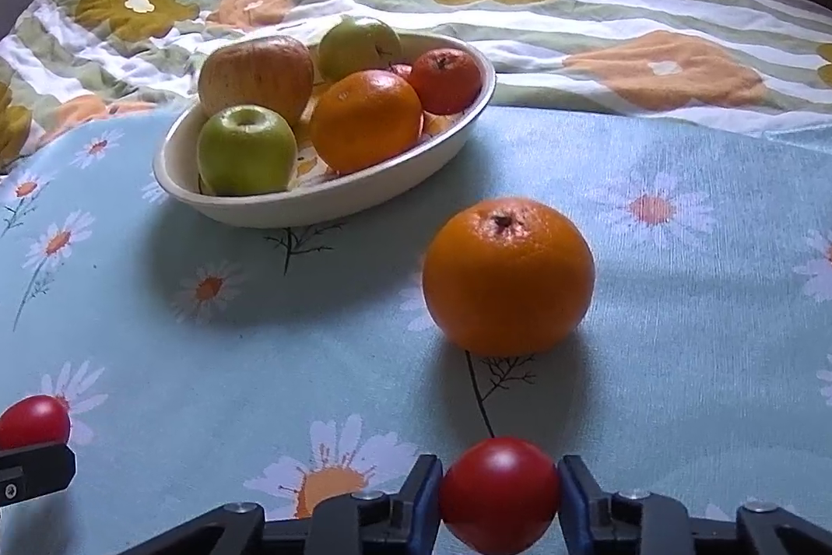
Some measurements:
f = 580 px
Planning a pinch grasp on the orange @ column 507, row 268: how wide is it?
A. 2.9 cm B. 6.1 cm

B.

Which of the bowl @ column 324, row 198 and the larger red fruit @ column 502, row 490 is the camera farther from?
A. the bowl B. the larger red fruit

A.

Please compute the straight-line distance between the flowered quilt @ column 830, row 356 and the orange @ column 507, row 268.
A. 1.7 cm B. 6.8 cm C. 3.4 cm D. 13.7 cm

D.

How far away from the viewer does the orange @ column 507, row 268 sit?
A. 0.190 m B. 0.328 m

A.

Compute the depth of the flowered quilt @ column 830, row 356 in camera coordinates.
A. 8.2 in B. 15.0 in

A.

